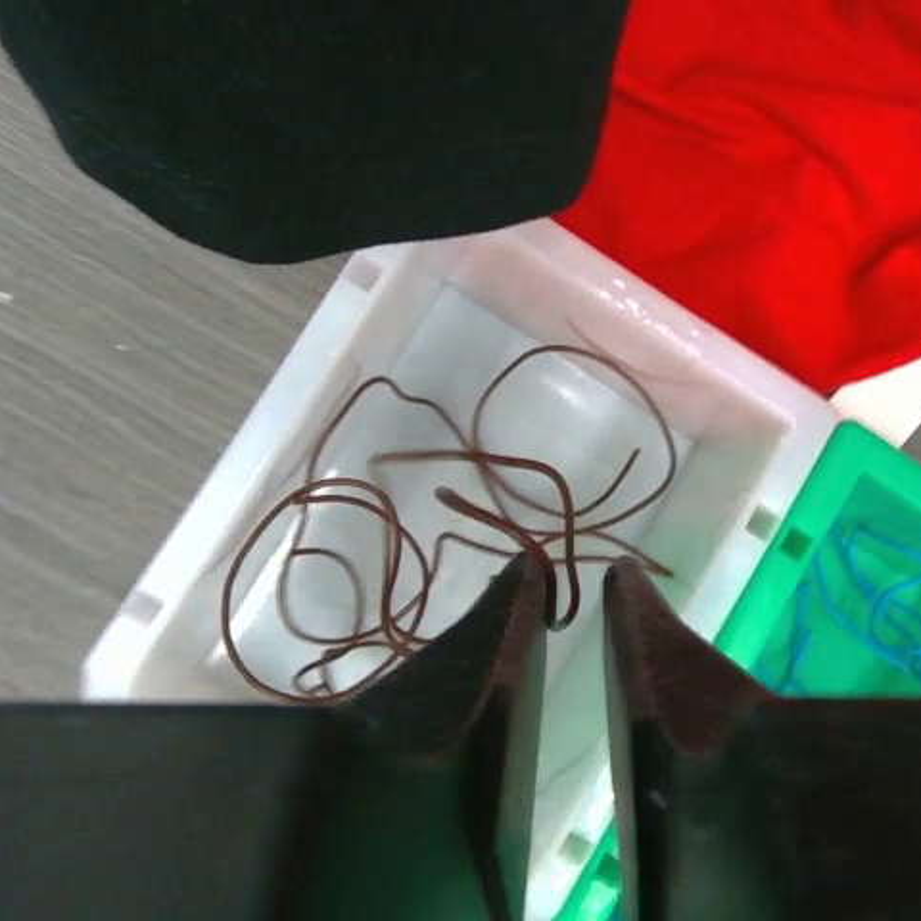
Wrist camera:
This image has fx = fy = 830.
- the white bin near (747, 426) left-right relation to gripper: Right.
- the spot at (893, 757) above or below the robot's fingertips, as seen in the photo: Below.
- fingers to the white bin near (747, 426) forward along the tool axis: 70 mm.
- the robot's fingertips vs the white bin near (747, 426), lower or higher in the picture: Lower.
